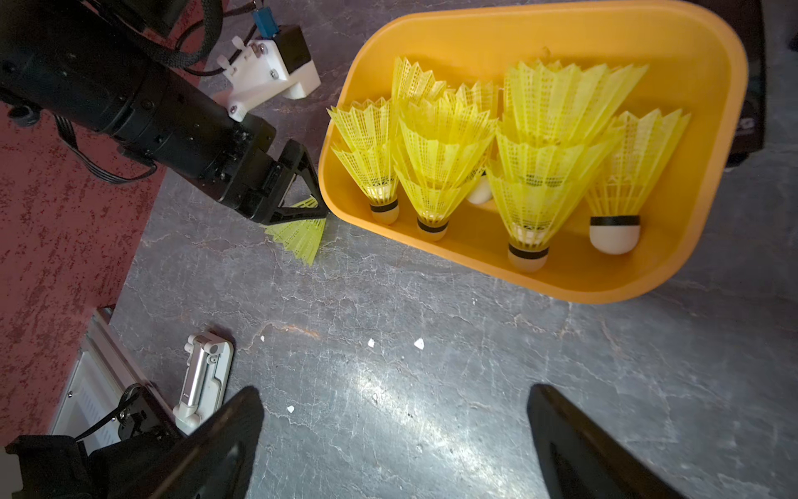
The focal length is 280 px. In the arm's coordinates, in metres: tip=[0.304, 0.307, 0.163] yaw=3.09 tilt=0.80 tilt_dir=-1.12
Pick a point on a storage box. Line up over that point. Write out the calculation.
Storage box: at (562, 294)
Going straight down, the gripper lands at: (476, 350)
Gap right in the picture ≈ 0.058 m
Gap up in the picture ≈ 0.037 m
Picture right, in the arm's axes = (cos(yaw), sin(yaw)) = (cos(3.09), sin(3.09)) = (-0.999, 0.052)
Picture up, in the arm's axes = (-sin(yaw), cos(yaw)) = (-0.052, -0.999)
Move = gap right × picture right + gap up × picture up = 0.058 × (-0.999, 0.052) + 0.037 × (-0.052, -0.999) = (-0.060, -0.034) m
New position = tip + move = (0.304, 0.307) + (-0.060, -0.034) = (0.244, 0.273) m
Length of the move = √((-0.060)² + (-0.034)²) = 0.069 m
Already lined up (within 0.02 m)? 0.069 ≥ 0.02, so no
